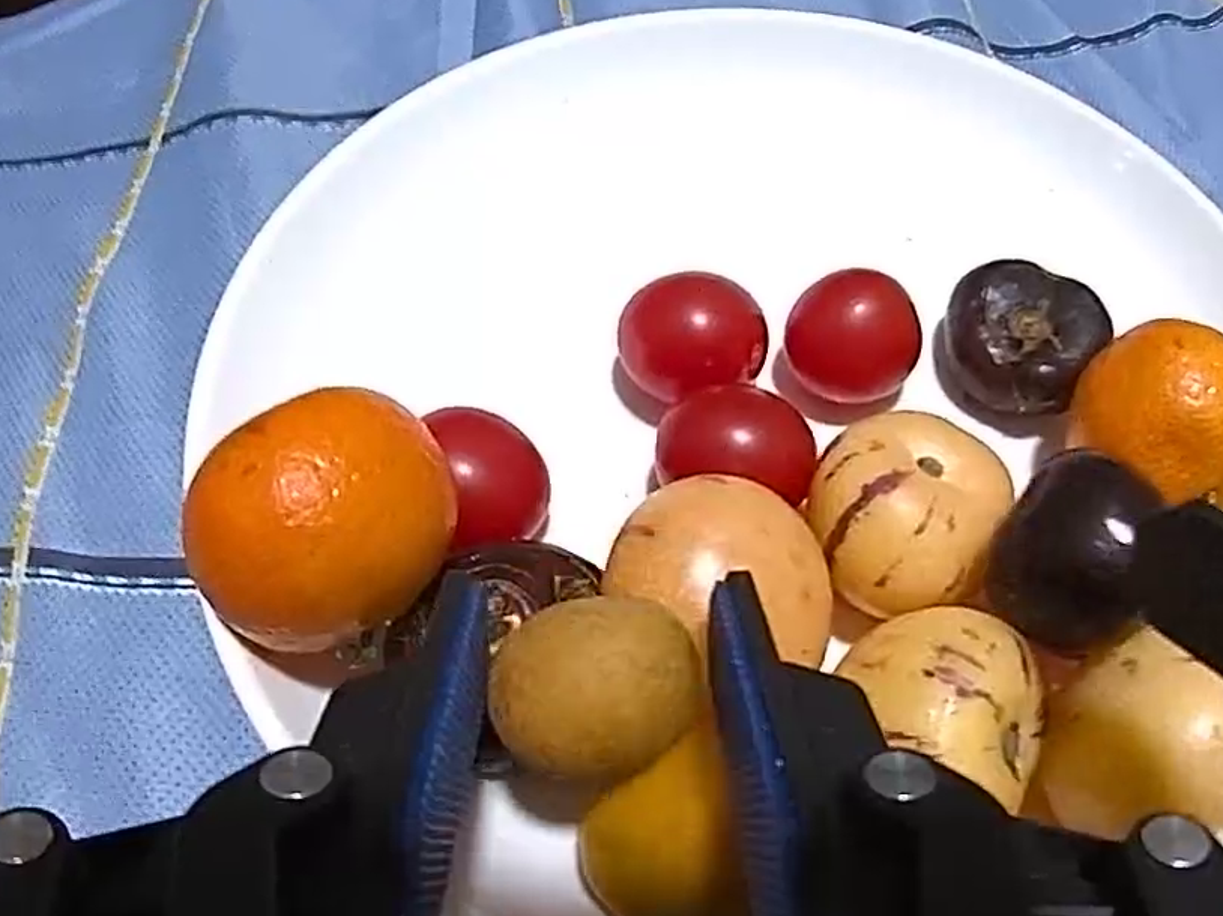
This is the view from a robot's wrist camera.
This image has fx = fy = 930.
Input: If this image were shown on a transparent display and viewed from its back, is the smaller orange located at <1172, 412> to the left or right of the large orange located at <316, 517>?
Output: Left
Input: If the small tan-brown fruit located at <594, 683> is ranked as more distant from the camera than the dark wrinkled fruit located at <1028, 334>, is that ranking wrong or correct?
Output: Wrong
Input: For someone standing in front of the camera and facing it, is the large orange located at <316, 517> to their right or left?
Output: Right
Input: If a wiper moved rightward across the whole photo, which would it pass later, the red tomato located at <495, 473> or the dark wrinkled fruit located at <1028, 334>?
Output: The dark wrinkled fruit
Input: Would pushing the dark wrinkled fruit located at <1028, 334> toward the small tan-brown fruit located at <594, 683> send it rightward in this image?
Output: No
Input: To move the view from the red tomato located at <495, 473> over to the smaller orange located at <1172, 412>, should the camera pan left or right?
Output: Right
